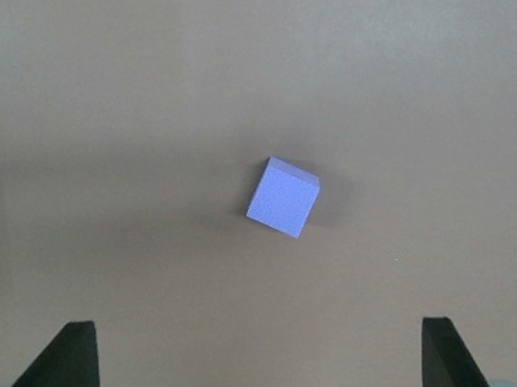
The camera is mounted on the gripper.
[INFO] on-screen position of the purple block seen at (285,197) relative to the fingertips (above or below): above
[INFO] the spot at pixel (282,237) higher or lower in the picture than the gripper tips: higher
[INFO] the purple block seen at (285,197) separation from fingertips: 417 millimeters
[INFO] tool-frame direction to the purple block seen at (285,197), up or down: down
